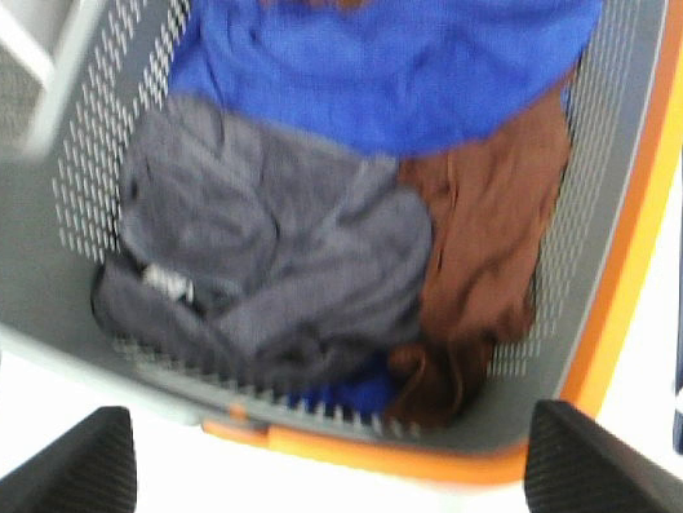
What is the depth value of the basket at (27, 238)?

11.5 in.

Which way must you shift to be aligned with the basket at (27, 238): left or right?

Left.

